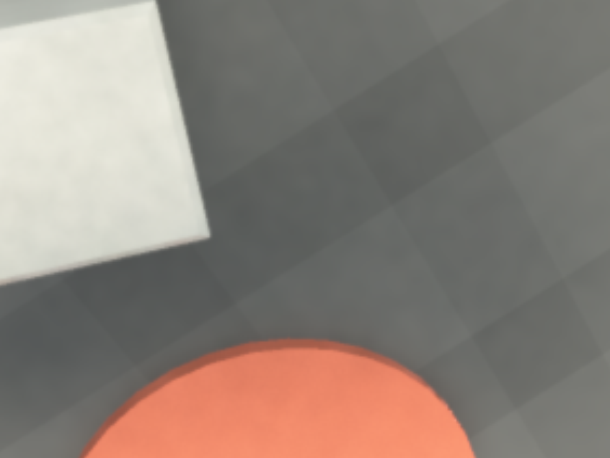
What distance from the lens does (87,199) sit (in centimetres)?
14.6

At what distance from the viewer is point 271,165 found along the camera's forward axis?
0.611ft

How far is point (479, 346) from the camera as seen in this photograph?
0.209m

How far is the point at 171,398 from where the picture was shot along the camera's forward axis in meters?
0.196

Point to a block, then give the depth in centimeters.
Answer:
(46,126), 14.1 centimeters

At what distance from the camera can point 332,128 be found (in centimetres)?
18.6

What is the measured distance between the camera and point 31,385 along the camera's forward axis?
0.194 metres
